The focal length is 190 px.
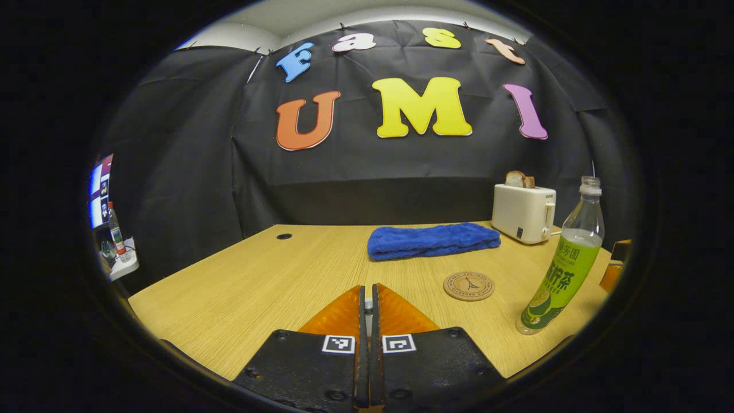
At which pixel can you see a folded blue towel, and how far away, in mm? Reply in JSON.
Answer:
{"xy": [433, 241], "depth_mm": 377}

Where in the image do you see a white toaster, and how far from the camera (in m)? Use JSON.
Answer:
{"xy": [523, 212], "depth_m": 0.330}

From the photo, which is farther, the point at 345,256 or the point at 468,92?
the point at 468,92

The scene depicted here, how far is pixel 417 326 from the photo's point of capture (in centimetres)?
8.5

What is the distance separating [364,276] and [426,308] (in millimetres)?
139

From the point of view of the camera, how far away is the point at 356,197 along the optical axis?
63.3 centimetres

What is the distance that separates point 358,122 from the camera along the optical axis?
594mm

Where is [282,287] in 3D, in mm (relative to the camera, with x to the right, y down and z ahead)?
(-145, 148, 267)

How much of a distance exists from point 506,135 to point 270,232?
38.11 inches

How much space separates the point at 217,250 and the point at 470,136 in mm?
1156

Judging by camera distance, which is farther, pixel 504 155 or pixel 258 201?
pixel 258 201

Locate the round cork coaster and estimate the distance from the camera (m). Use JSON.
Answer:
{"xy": [468, 285], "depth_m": 0.234}

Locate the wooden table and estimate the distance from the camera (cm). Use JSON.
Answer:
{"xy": [252, 275], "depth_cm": 29.9}

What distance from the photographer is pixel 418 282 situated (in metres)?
0.28

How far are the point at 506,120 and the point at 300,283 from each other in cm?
84.2

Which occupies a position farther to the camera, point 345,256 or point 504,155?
point 504,155

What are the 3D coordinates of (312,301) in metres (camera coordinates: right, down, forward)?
(-0.082, 0.152, 0.236)

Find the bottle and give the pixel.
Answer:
(565, 269)

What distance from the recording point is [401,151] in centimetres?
57.6

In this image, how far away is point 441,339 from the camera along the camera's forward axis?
0.06 m

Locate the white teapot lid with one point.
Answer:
(367, 305)

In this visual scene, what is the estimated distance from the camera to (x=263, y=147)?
2.220ft

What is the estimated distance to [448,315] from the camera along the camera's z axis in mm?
182
